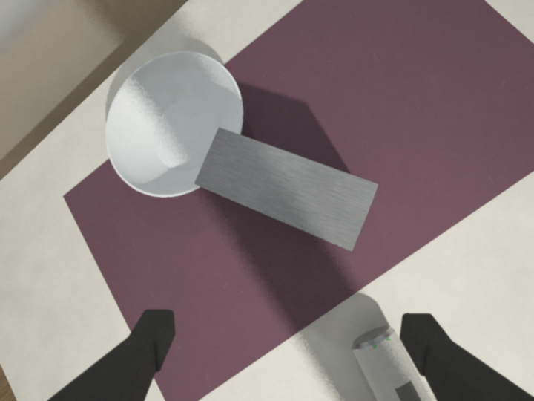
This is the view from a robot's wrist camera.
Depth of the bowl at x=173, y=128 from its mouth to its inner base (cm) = 4.9 cm
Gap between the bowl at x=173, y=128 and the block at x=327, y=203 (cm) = 1.0 cm
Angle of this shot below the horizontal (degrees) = 73°
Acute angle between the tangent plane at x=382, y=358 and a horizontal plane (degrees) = 3°
